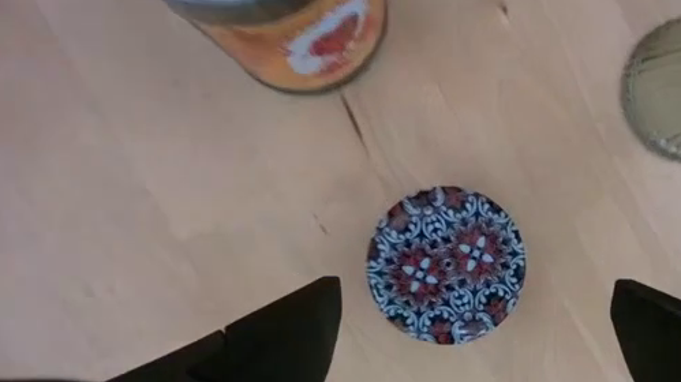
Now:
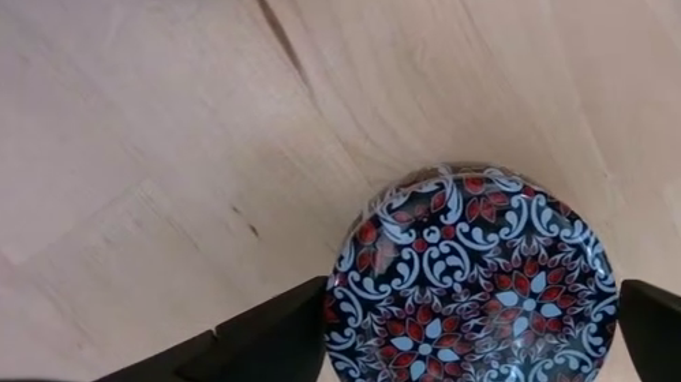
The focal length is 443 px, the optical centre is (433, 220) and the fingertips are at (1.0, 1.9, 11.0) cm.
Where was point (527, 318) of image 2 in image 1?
[475, 261]
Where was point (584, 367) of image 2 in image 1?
[507, 295]
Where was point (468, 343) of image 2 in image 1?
[443, 273]
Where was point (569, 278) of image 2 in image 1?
[498, 241]
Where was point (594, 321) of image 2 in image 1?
[512, 268]
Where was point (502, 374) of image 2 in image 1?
[461, 294]
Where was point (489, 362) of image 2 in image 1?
[453, 286]
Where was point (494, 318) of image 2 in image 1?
[457, 259]
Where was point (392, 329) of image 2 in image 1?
[403, 260]
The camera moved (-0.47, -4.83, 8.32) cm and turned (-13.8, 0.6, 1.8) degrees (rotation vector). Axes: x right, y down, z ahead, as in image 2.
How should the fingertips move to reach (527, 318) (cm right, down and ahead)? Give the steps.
Match in image 1: (475, 261)
Lens distortion: small
Without the rotation = (475, 261) rotated by (13.8, -0.6, -1.8) degrees = (470, 152)
Shift in y = 152 - 318 = -166 px
Pixels from centre = 152 - 220 = -68 px
Depth = (focal length · move down - pixels from centre · move ahead) / shift = (443 · (-4.83) - (-68) · 8.32) / (-166) = (-2139.69 - (-565.76)) / (-166) = -1573.93 / (-166) = 9.5 cm
Right of the camera = (x - centre x) · depth / focal length = (527 - 433) · 9.5 / 443 = 2.0 cm
Down from the camera = (y - centre y) · depth / focal length = (318 - 220) · 9.5 / 443 = 2.1 cm
Offset = (right, down, depth) - fingertips = (2.0, 2.1, 9.5) - (1.0, 1.9, 11.0) = (1.0, 0.2, -1.5) cm
Between the fingers? yes
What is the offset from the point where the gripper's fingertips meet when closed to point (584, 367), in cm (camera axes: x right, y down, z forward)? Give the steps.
Match in image 1: (507, 295)
Lens distortion: small
Without the rotation = (507, 295) rotated by (13.8, -0.6, -1.8) degrees = (502, 185)
Shift in y = 185 - 367 = -182 px
Pixels from centre = 185 - 220 = -35 px
Depth = (focal length · move down - pixels from centre · move ahead) / shift = (443 · (-4.83) - (-35) · 8.32) / (-182) = (-2139.69 - (-291.2)) / (-182) = -1848.49 / (-182) = 10.2 cm
Right of the camera = (x - centre x) · depth / focal length = (584 - 433) · 10.2 / 443 = 3.5 cm
Down from the camera = (y - centre y) · depth / focal length = (367 - 220) · 10.2 / 443 = 3.4 cm
Offset = (right, down, depth) - fingertips = (3.5, 3.4, 10.2) - (1.0, 1.9, 11.0) = (2.5, 1.5, -0.8) cm
Between the fingers? maybe
